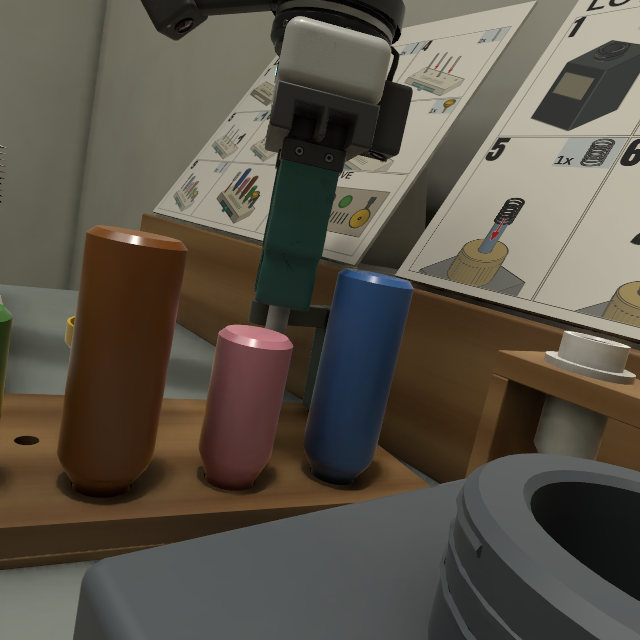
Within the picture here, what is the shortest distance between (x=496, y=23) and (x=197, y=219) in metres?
0.375

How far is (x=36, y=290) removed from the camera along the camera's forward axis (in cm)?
69.5

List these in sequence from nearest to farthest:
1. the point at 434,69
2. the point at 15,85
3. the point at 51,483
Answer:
the point at 51,483 < the point at 434,69 < the point at 15,85

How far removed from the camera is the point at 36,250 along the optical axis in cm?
170.5

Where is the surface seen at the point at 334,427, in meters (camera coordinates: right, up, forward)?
(0.007, -0.055, 0.278)

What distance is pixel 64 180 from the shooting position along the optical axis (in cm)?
170.4

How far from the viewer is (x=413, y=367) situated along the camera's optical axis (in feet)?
1.252

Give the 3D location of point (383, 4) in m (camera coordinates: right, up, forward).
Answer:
(0.030, 0.151, 0.261)

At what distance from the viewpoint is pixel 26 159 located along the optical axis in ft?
5.336

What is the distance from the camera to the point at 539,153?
1.278ft

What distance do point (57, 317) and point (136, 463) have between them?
0.413 m

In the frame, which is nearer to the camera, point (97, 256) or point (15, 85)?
point (97, 256)

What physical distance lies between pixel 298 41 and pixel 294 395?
310mm

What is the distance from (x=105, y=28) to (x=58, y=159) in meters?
0.417

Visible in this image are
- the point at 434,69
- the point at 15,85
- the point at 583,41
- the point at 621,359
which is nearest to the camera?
the point at 621,359

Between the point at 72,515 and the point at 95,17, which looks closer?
the point at 72,515

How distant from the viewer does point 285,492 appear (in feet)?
0.884

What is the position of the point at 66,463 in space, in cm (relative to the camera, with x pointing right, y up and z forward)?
(-10.4, -5.9, 22.4)

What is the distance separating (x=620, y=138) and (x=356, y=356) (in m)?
0.238

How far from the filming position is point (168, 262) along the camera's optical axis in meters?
0.216

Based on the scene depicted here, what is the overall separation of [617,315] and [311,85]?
197mm

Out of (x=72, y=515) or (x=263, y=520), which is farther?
(x=263, y=520)

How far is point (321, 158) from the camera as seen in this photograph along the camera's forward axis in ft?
0.884
